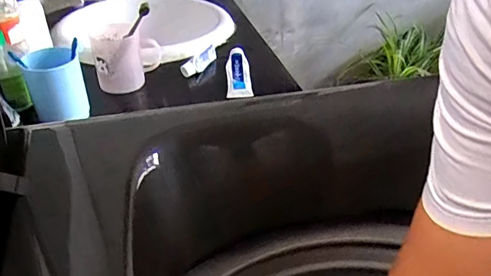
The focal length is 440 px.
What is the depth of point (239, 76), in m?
0.811
